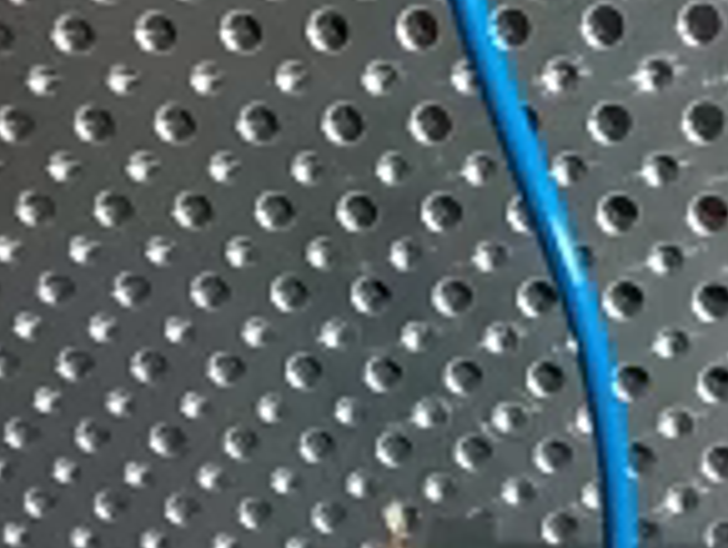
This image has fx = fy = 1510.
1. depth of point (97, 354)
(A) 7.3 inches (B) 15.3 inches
B
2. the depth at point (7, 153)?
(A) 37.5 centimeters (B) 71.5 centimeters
A
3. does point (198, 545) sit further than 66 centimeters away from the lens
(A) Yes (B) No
B
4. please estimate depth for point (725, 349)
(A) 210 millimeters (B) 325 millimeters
B
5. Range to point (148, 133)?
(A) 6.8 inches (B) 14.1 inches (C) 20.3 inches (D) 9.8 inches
B
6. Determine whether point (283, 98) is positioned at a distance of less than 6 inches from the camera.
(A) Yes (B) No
B
